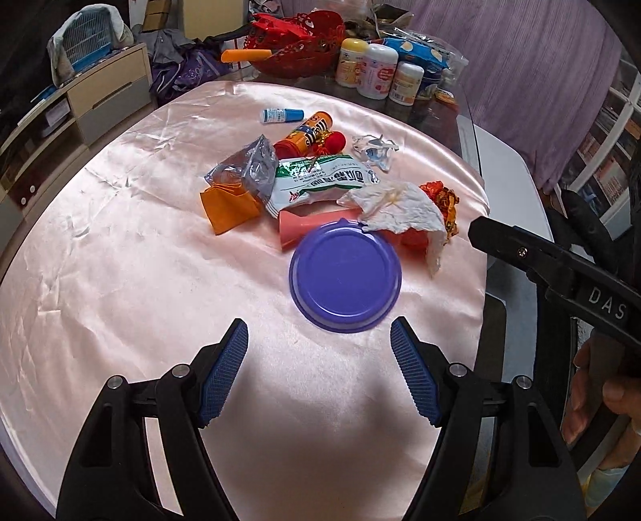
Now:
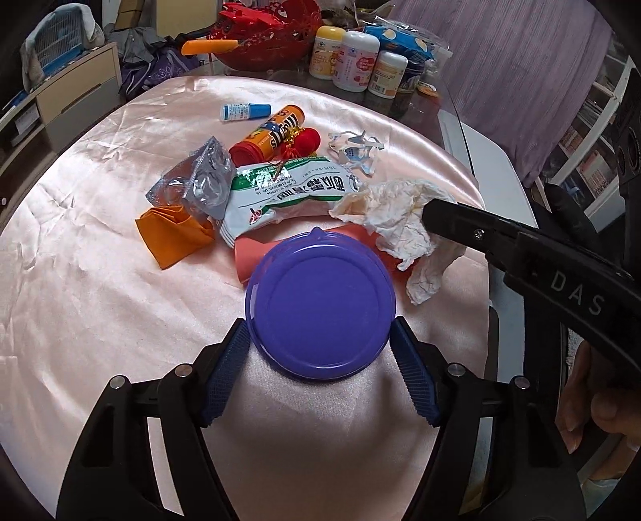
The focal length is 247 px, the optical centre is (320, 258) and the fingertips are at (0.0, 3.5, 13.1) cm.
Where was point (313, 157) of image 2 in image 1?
[339, 155]
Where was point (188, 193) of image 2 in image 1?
[246, 174]
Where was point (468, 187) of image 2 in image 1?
[474, 185]
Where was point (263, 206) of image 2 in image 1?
[300, 190]
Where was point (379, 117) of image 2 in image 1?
[395, 122]
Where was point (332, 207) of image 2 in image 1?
[353, 195]
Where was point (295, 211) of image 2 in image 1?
[324, 195]
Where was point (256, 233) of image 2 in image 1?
[294, 209]
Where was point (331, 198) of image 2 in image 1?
[353, 187]
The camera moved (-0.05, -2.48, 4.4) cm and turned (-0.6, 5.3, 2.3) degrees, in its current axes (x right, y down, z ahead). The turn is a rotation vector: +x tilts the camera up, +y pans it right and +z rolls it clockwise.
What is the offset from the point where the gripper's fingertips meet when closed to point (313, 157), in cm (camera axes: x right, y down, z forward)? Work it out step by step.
In image 1: (339, 155)
Lens distortion: small
Without the rotation = (339, 155) rotated by (0.6, -5.3, -2.3) degrees = (312, 152)
Disparity in y = 152 − 157 = -5 px, too small to triangulate
Estimated depth ≈ 18.1 cm
Right of the camera ≈ -0.6 cm
Down from the camera ≈ -7.9 cm
From the fingertips = (right, down, depth) − fingertips = (-0.6, -7.9, 18.1) − (0.0, 3.5, 13.1) = (-0.6, -11.4, 5.0) cm
Is that point where the fingertips would close? no
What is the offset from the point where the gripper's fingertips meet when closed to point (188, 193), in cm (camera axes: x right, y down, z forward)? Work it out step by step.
In image 1: (246, 174)
Lens distortion: too large to triangulate
Estimated depth ≈ 11.4 cm
Right of the camera ≈ -7.0 cm
Down from the camera ≈ -3.4 cm
From the fingertips = (right, down, depth) − fingertips = (-7.0, -3.4, 11.4) − (0.0, 3.5, 13.1) = (-7.0, -6.9, -1.7) cm
Is that point where the fingertips would close? no
